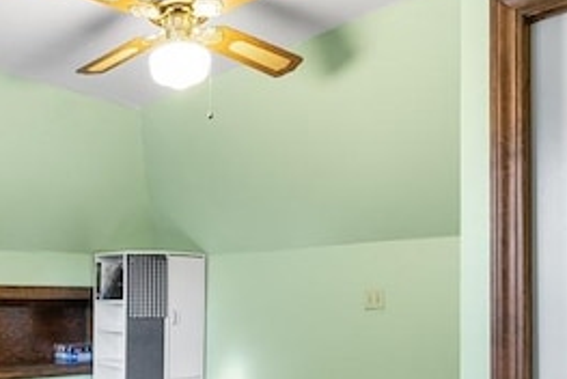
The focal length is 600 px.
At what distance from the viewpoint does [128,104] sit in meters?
3.98

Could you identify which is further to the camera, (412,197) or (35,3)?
(412,197)

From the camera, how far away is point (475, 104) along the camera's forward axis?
2266 mm

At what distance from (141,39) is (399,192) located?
6.02 feet

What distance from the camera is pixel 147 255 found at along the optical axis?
4.38m

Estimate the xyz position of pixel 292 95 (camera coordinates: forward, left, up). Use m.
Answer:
(3.50, -0.01, 0.49)

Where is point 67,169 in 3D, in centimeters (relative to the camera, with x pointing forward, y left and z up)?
(398, 148, 15)

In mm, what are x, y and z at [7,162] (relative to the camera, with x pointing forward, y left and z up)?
(3658, 1771, 194)

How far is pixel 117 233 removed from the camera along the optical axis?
4699 millimetres

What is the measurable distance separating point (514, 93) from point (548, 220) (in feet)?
1.34

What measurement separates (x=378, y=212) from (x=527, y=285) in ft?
5.72

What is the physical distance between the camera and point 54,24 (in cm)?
279

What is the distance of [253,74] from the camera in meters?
3.52

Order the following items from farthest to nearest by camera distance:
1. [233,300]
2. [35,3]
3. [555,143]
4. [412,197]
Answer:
[233,300] → [412,197] → [35,3] → [555,143]

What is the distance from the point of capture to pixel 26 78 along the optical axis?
11.1 feet

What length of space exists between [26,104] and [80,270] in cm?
163

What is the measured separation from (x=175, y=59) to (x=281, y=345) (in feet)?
8.56

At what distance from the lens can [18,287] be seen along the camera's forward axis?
419 centimetres

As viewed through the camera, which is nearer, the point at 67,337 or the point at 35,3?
the point at 35,3

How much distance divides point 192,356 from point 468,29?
3.11 meters

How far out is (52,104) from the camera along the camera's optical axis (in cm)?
360

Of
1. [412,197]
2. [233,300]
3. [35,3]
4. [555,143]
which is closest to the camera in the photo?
[555,143]

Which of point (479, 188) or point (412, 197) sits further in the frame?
point (412, 197)
